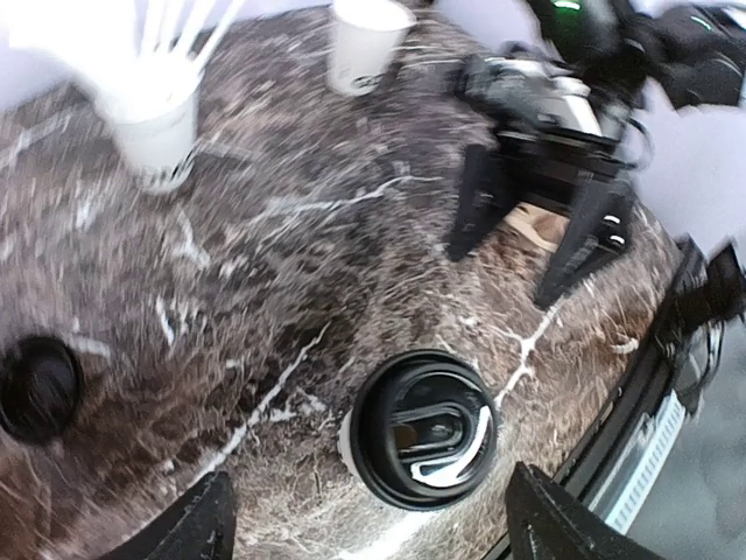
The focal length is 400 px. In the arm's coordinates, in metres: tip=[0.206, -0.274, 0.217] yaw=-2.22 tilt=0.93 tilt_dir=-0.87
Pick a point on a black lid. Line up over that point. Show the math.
Black lid: pixel (423, 422)
Spot straight below the gripper: (294, 480)
Gap right in the picture ≈ 0.051 m
Gap up in the picture ≈ 0.031 m
Picture right, in the arm's axes = (cos(yaw), sin(yaw)) = (cos(-2.22), sin(-2.22)) = (-0.605, -0.797)
Picture up, in the arm's axes = (-sin(yaw), cos(yaw)) = (0.797, -0.605)
Move = gap right * picture right + gap up * picture up = 0.051 * (-0.605, -0.797) + 0.031 * (0.797, -0.605) = (-0.006, -0.059) m
New position = tip + move = (0.206, -0.274) + (-0.006, -0.059) = (0.200, -0.333) m
Distance to move = sqrt((-0.006)^2 + (-0.059)^2) = 0.059 m
Already lined up (within 0.02 m)? 0.059 >= 0.02, so no
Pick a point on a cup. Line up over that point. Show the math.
Cup: pixel (368, 28)
Spot straight below the gripper: (294, 480)
Gap right in the picture ≈ 0.032 m
Gap up in the picture ≈ 0.420 m
Picture right, in the arm's axes = (cos(yaw), sin(yaw)) = (cos(-2.22), sin(-2.22)) = (-0.605, -0.797)
Picture up, in the arm's axes = (-sin(yaw), cos(yaw)) = (0.797, -0.605)
Move = gap right * picture right + gap up * picture up = 0.032 * (-0.605, -0.797) + 0.420 * (0.797, -0.605) = (0.315, -0.280) m
New position = tip + move = (0.206, -0.274) + (0.315, -0.280) = (0.521, -0.554) m
Distance to move = sqrt(0.315^2 + (-0.280)^2) = 0.421 m
Already lined up (within 0.02 m)? 0.421 >= 0.02, so no
